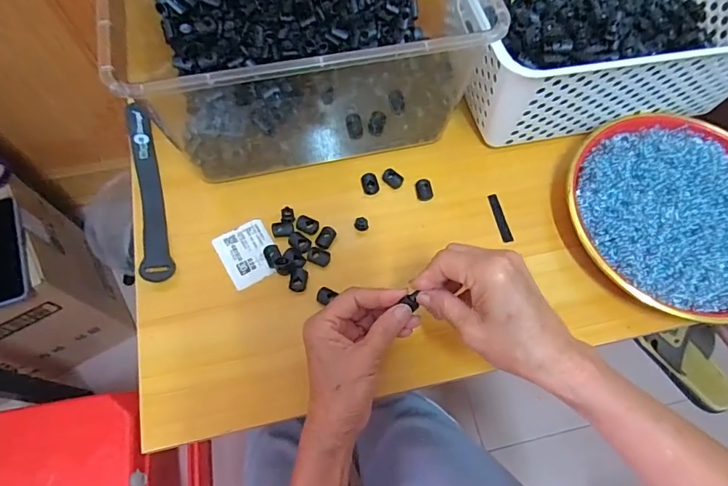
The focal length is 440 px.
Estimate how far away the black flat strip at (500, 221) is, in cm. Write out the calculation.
Opposite edges: (491, 194), (509, 242)
True size ≈ 5.1 cm
Size in the image = √((509 − 491)² + (242 − 194)²) = 51 px
Depth = focal length × true size / size in the image = 440 × 5.1 / 51 = 44.0 cm
